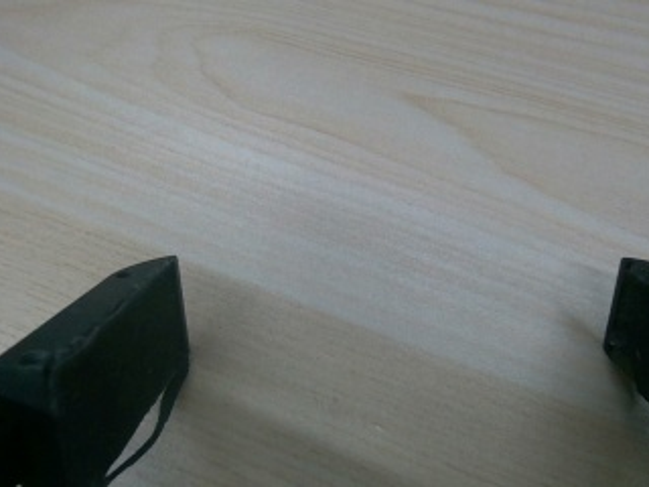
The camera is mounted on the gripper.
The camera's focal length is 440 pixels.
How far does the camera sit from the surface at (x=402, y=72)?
13.4 cm
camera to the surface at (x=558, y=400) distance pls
8.9 cm
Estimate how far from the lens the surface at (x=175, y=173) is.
12.3 cm
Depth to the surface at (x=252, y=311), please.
10.3 cm
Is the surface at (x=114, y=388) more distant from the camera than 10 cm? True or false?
false
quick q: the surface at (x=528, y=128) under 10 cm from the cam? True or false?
false
